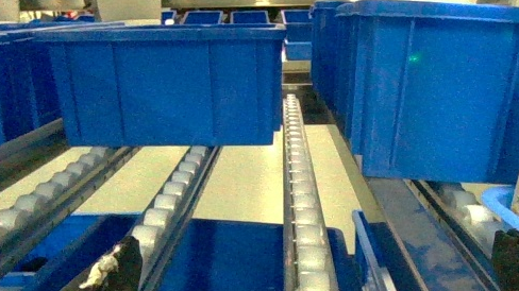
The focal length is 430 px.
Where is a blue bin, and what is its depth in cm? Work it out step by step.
Position in the image: (197, 84)
Edge pixels: (58, 86), (280, 84)
Apparent size = sqrt((280 - 58)^2 + (86 - 84)^2) = 222 px
Physical size ≈ 31.9 cm
Distance = focal length * physical size / apparent size = 430 * 31.9 / 222 = 61.8 cm
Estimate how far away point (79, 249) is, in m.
0.748
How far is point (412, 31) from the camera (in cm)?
37.6
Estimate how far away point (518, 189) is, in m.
0.356
